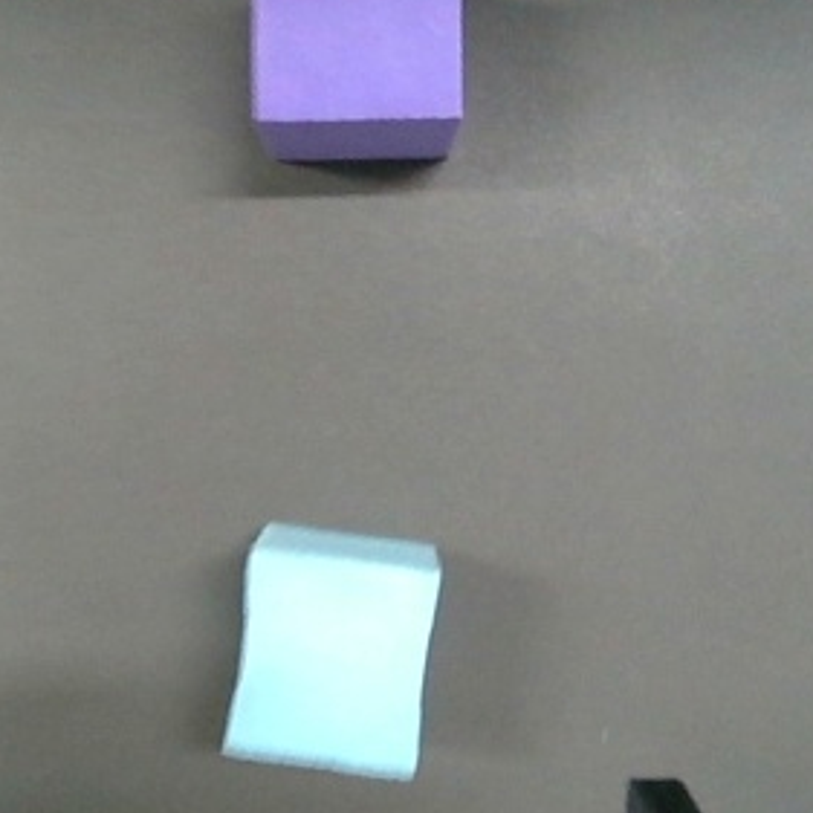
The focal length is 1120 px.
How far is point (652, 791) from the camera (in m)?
0.141
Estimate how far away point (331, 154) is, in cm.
37.5
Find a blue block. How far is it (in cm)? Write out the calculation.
Pixel: (334, 649)
Edges: (317, 767), (349, 532)
Apparent size = √((349 − 317)² + (767 − 532)²) = 237 px
Physical size ≈ 7.8 cm
Distance = focal length × physical size ÷ apparent size = 1120 × 7.8 ÷ 237 = 36.9 cm
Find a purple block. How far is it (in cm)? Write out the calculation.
Pixel: (360, 24)
Edges: (249, 40), (463, 35)
Apparent size = √((463 − 249)² + (40 − 35)²) = 214 px
Physical size ≈ 6.4 cm
Distance = focal length × physical size ÷ apparent size = 1120 × 6.4 ÷ 214 = 33.5 cm
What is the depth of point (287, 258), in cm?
39.0
